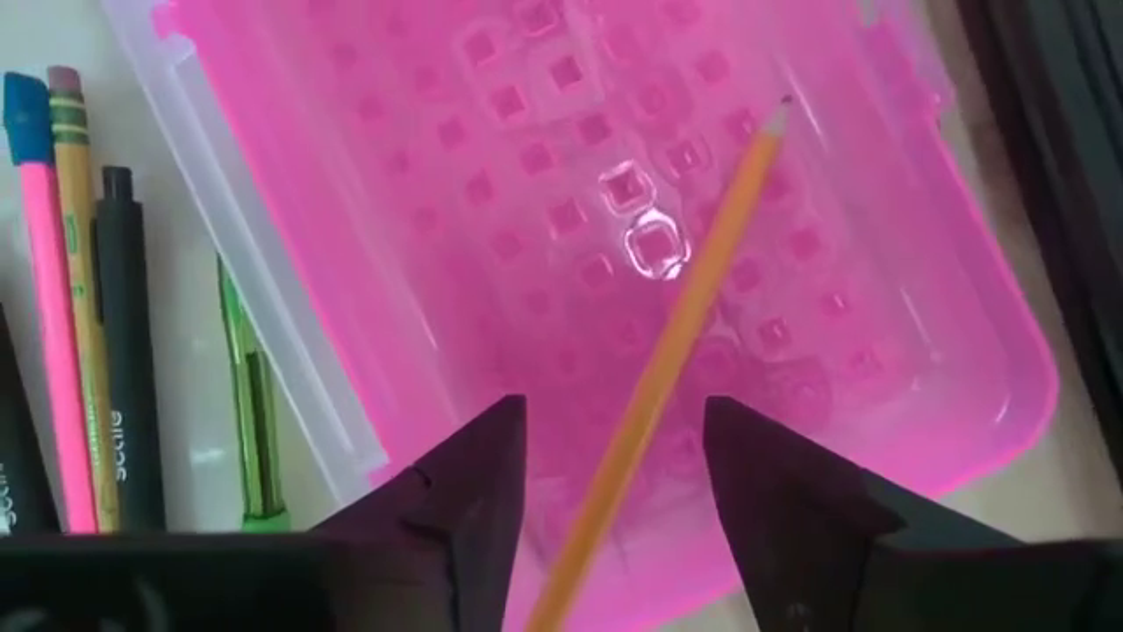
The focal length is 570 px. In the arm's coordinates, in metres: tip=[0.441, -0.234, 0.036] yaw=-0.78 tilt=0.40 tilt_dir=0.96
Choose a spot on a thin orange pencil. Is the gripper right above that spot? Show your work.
Thin orange pencil: at (622, 459)
Spot straight below the gripper: (615, 396)
Offset right in the image: about 0.001 m
Offset up in the image: about -0.014 m
Image right, in the arm's axes = (cos(yaw), sin(yaw)) = (cos(-0.78), sin(-0.78)) = (0.711, -0.703)
Image up, in the arm's axes = (-sin(yaw), cos(yaw)) = (0.703, 0.711)
Move = offset right * image right + offset up * image up = 0.001 * (0.711, -0.703) + (-0.014) * (0.703, 0.711) = (-0.009, -0.011) m
Goal = tip + move = (0.441, -0.234) + (-0.009, -0.011) = (0.432, -0.245) m
Length of the move = sqrt((-0.009)^2 + (-0.011)^2) = 0.014 m
Lined up (within 0.02 m)? 0.014 < 0.02, so yes
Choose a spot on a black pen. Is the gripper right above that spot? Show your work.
Black pen: at (118, 220)
Spot straight below the gripper: (615, 396)
Offset right in the image: about -0.131 m
Offset up in the image: about 0.046 m
Image right, in the arm's axes = (cos(yaw), sin(yaw)) = (cos(-0.78), sin(-0.78)) = (0.711, -0.703)
Image up, in the arm's axes = (-sin(yaw), cos(yaw)) = (0.703, 0.711)
Move = offset right * image right + offset up * image up = -0.131 * (0.711, -0.703) + 0.046 * (0.703, 0.711) = (-0.061, 0.125) m
Goal = tip + move = (0.441, -0.234) + (-0.061, 0.125) = (0.380, -0.109) m
Length of the move = sqrt((-0.061)^2 + 0.125^2) = 0.139 m
Lined up (within 0.02 m)? 0.139 >= 0.02, so no
